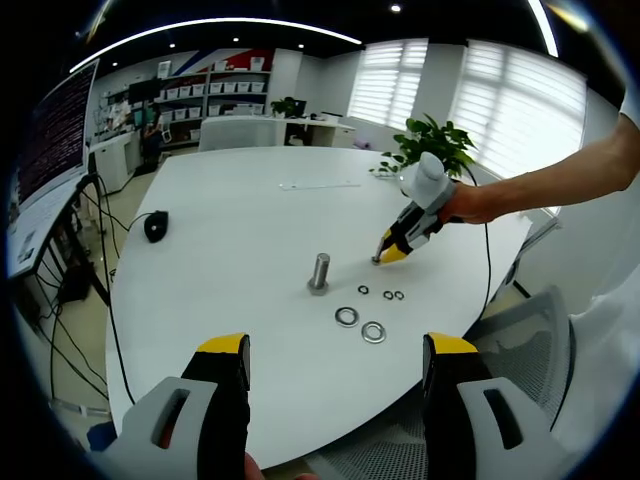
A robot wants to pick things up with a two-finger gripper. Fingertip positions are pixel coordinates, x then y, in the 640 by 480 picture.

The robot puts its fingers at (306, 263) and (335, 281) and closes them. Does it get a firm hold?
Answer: Yes

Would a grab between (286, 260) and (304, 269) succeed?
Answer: No

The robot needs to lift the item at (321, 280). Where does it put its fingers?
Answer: [[300, 271], [340, 272]]

